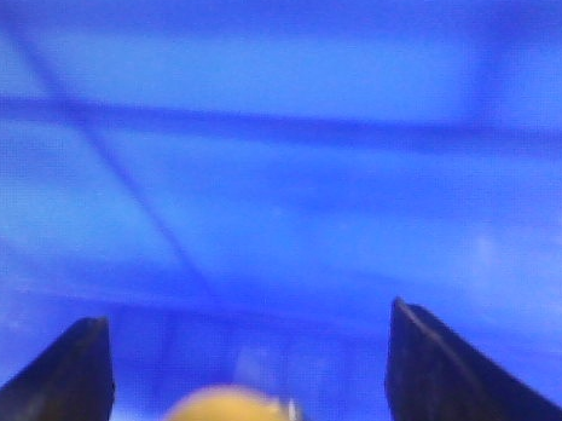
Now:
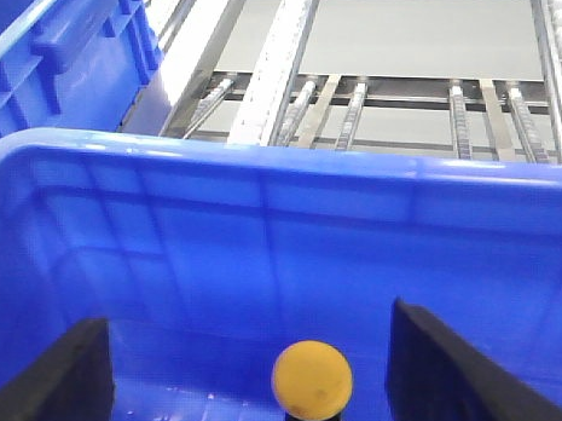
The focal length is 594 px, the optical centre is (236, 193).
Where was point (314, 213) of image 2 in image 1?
[203, 110]
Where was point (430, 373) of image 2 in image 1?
on the gripper
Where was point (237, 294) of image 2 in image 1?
[111, 254]
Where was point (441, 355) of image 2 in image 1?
on the gripper
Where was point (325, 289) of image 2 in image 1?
[273, 253]
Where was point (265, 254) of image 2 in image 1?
[128, 196]
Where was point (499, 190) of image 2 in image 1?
out of view
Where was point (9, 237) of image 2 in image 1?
out of view
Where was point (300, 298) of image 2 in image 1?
[227, 264]
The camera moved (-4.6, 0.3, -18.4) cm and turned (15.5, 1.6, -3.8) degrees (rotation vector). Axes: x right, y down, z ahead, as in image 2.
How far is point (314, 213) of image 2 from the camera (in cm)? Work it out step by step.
Match in image 1: (203, 110)
Lens distortion: small
Corrected for the turn = (203, 110) rotated by (-15.5, -1.6, 3.8) degrees = (187, 269)
Parallax in x = 187 - 314 = -127 px
Pixels from centre = 187 - 236 = -49 px
Depth = (focal length * move right - pixels from centre * move ahead) / parallax = (594 * (-4.6) - (-49) * (-18.4)) / (-127) = (-2732.4 - 901.6) / (-127) = -3634 / (-127) = 28.6 cm
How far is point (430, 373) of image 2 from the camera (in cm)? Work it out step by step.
Match in image 1: it moves with the camera, so can't triangulate
Depth ~ 9.3 cm
